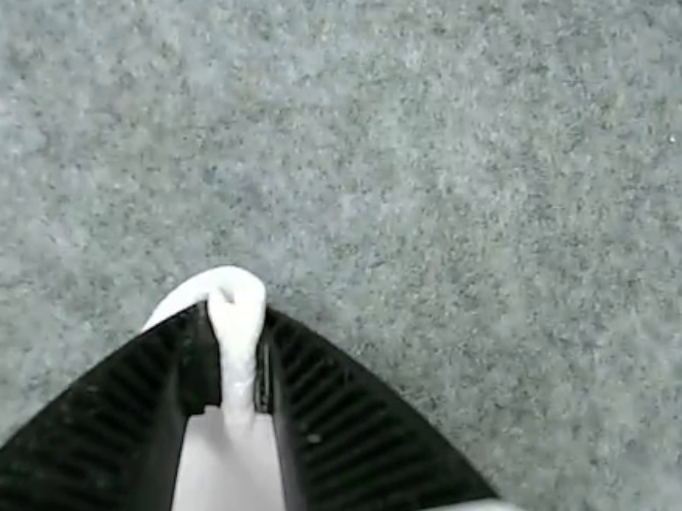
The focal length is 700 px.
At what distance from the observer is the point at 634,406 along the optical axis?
0.178 metres

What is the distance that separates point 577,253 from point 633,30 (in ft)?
0.197

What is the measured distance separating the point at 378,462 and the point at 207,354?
0.042m

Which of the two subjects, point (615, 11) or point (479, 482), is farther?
point (615, 11)

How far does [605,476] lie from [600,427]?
0.011 m

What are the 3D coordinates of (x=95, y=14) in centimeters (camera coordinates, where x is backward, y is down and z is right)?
(-14.3, -5.1, -5.2)

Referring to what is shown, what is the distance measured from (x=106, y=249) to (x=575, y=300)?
109 mm

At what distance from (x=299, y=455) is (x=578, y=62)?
130mm

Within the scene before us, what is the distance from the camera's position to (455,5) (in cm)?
17.0

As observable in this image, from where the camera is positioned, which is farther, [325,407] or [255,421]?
[255,421]

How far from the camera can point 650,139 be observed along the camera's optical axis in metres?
0.185

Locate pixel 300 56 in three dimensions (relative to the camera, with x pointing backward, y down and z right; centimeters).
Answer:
(-15.7, -4.5, -0.9)

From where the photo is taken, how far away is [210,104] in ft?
0.490

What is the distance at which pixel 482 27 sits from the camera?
6.77 inches

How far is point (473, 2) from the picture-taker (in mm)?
172

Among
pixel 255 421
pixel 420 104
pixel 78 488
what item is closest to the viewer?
pixel 78 488

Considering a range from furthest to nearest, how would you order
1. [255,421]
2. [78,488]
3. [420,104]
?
1. [420,104]
2. [255,421]
3. [78,488]

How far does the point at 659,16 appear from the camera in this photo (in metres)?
0.188

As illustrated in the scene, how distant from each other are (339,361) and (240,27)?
8.1 cm

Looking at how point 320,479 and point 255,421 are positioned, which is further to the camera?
point 255,421

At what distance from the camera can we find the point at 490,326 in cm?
16.7

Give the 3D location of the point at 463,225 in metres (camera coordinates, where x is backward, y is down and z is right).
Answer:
(-0.167, -0.007, 0.028)

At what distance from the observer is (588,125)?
17.9 centimetres
